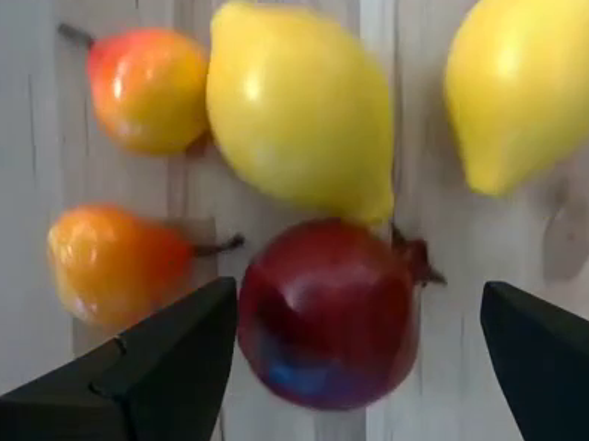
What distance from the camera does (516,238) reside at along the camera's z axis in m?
0.147

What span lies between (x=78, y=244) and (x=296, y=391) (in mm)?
65

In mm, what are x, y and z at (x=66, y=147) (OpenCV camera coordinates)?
(-66, -21, 142)

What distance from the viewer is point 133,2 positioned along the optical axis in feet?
0.460

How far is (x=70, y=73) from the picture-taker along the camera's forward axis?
141 mm

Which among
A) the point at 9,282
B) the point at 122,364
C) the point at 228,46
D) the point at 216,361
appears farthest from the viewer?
the point at 9,282

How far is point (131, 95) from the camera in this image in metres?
0.116

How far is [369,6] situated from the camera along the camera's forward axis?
142 mm

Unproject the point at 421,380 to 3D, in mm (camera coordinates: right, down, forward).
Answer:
(40, 51, 149)

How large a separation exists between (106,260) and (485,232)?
109mm

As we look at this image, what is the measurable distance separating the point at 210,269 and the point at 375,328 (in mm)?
59

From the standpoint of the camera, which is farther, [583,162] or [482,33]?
[583,162]

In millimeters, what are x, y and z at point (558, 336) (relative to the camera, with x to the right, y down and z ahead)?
(43, 19, 75)

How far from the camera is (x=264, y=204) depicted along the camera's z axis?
0.145 meters

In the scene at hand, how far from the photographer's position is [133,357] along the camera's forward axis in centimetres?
7.1

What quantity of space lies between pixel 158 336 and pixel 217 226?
0.068 metres

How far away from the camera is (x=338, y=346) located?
10.5 centimetres

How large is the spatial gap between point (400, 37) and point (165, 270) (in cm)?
9.6

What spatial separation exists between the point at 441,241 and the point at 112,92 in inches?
3.94

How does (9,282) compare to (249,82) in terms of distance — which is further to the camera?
(9,282)

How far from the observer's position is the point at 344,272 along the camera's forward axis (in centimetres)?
10.7

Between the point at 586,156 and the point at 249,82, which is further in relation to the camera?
the point at 586,156

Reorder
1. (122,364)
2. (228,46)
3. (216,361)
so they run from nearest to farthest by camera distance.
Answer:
(122,364), (216,361), (228,46)
